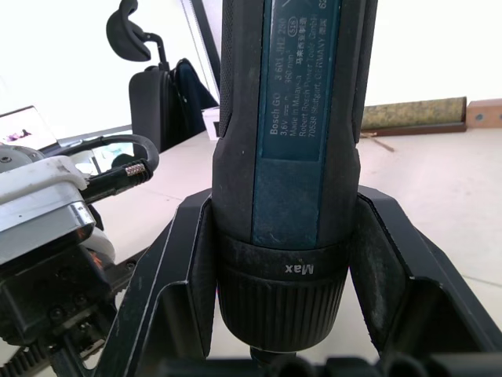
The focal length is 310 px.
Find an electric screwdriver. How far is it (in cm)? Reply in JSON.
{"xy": [295, 55], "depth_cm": 6.1}
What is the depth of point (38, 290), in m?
0.11
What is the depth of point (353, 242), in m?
0.08
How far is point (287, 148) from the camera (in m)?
0.07
